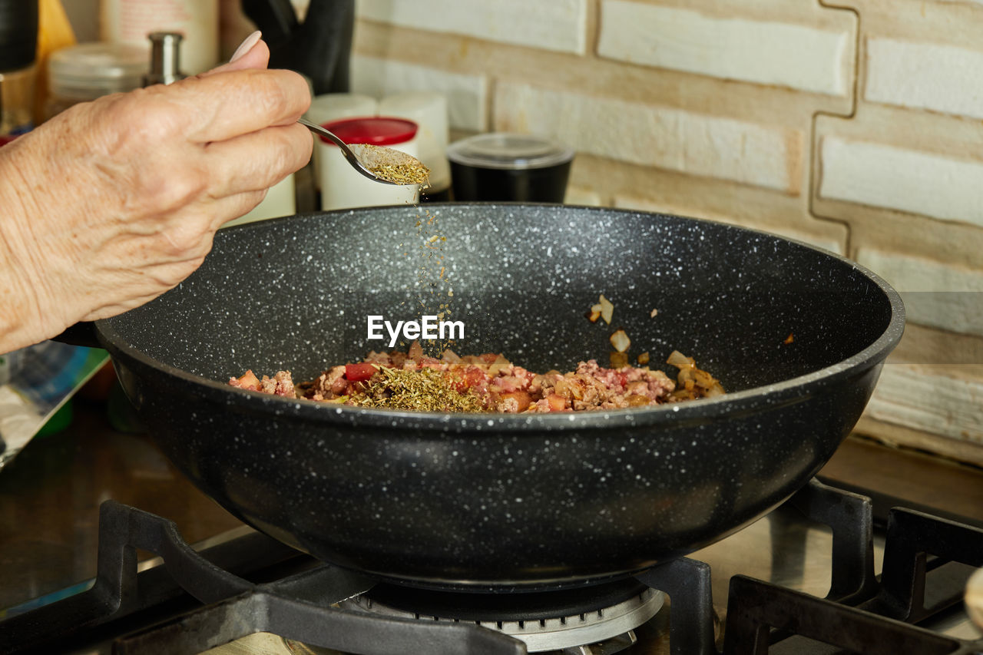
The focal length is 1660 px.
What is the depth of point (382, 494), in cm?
50.1
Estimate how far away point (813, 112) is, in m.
0.725
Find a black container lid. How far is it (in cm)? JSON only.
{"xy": [508, 151], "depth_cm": 77.5}
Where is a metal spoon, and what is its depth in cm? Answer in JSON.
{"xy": [372, 157], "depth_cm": 63.0}
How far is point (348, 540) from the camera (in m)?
0.517
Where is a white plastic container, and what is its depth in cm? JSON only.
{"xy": [353, 181], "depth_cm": 77.8}
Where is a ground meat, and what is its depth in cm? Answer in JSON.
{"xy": [484, 385], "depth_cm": 65.1}
